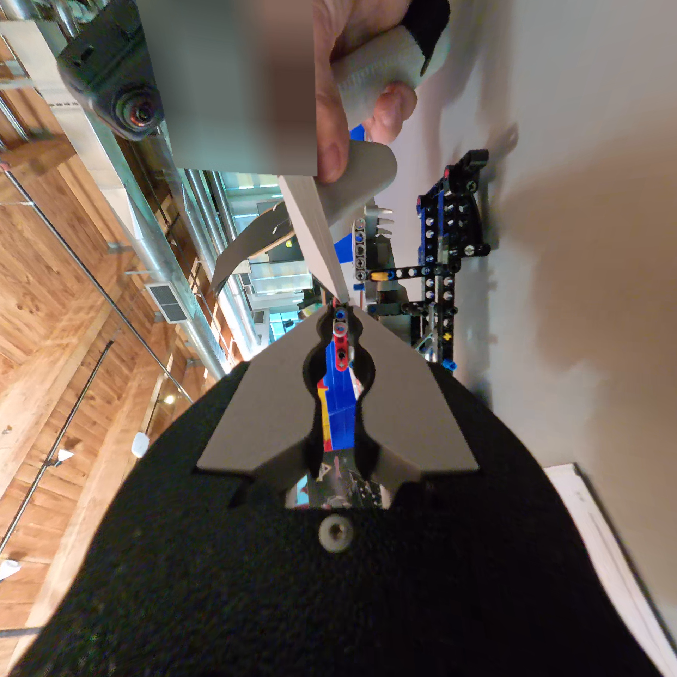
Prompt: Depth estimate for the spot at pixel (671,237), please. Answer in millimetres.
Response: 81 millimetres.

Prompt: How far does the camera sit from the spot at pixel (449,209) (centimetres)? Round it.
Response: 16 centimetres.

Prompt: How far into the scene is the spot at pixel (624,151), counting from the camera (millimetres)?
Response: 90 millimetres.

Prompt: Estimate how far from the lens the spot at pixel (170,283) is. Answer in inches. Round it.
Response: 142 inches.

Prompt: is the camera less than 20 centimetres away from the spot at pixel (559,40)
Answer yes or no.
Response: Yes.

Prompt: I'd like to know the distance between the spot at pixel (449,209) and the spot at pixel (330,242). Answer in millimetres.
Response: 74 millimetres.

